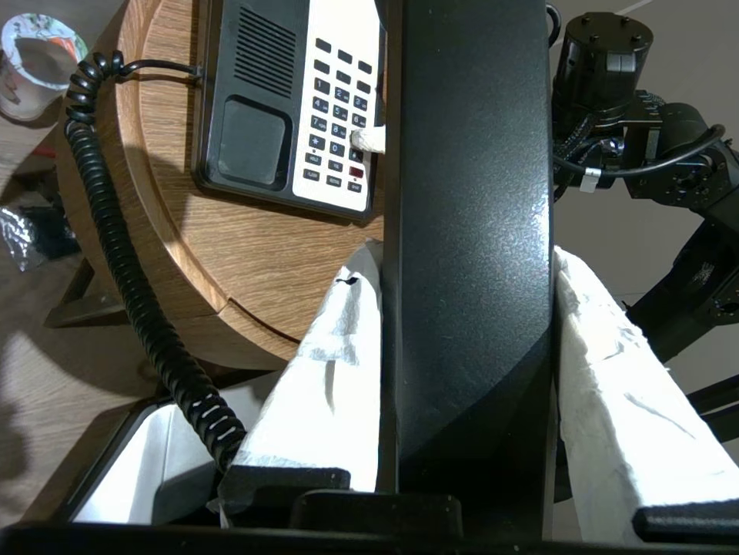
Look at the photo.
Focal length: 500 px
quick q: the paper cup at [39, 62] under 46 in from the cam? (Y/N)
Y
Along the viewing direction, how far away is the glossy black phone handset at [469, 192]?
about 9.4 cm
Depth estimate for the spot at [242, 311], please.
about 38.1 cm
